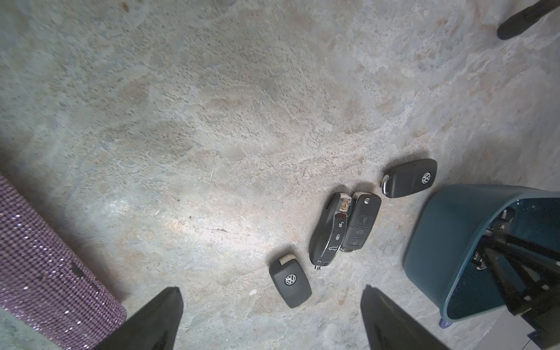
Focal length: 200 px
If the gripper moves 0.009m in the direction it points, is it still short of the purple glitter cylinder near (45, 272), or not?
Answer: yes
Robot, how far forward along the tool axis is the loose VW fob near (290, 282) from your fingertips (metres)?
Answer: That'd be 0.075m.
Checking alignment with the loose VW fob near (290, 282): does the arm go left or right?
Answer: My answer: right.
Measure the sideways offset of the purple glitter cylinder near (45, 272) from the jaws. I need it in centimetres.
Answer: Should be 13.6cm left.
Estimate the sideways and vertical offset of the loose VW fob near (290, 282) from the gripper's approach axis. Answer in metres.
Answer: It's 0.019m right and 0.089m down.
